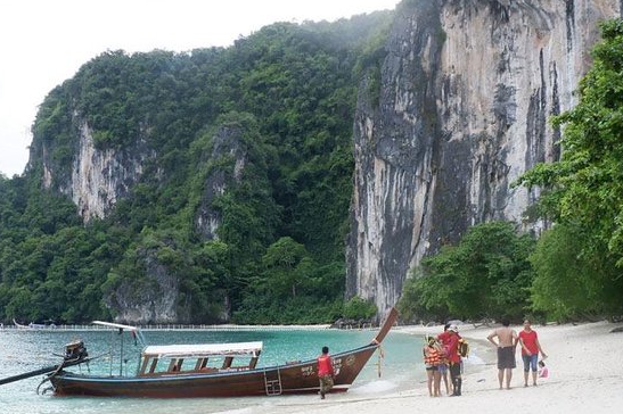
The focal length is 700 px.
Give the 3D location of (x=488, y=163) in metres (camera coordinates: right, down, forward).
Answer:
(13.81, -3.43, 54.89)

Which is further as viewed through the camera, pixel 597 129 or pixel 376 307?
pixel 376 307

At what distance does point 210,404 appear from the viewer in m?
17.9

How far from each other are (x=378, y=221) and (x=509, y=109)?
81.6 ft

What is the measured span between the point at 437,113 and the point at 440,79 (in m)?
3.12

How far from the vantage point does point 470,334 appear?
133 ft

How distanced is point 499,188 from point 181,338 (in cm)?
2932

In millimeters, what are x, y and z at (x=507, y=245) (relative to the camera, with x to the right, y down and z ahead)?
(12259, 2391, 43872)

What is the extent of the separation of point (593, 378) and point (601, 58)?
19.6 ft

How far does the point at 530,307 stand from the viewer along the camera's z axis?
1409 inches

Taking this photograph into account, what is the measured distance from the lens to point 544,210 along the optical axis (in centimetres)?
2349

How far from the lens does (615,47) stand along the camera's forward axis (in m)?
12.7

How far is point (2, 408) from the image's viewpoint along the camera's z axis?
19.6 meters

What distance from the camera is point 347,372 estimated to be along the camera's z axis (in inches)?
724

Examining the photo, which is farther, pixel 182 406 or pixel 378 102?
pixel 378 102

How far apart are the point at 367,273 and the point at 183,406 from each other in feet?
197

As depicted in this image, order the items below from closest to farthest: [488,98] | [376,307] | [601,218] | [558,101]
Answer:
[601,218] < [558,101] < [488,98] < [376,307]

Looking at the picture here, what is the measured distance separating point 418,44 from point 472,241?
27.2 metres

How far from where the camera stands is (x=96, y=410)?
18.3 meters

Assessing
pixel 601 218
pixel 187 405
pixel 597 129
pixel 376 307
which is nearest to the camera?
pixel 597 129

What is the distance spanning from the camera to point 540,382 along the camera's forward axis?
13.4 m

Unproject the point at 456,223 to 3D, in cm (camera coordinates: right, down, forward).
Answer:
(1215, 139, 5885)

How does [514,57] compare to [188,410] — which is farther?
[514,57]
